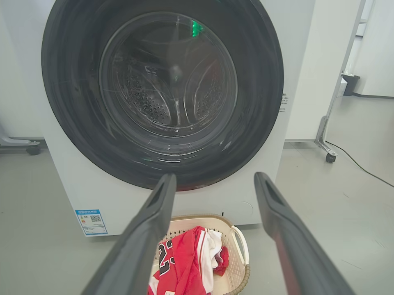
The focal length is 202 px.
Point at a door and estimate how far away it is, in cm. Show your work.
Position in the image: (72, 102)
Endpoints: (47, 95), (280, 95)
Size in pixels = 280 - 47 = 233 px
True size ≈ 42.4 cm
Depth = focal length * true size / size in pixels = 202 * 42.4 / 233 = 36.8 cm
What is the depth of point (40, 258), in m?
0.50
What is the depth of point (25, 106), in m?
0.87
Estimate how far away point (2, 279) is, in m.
0.44
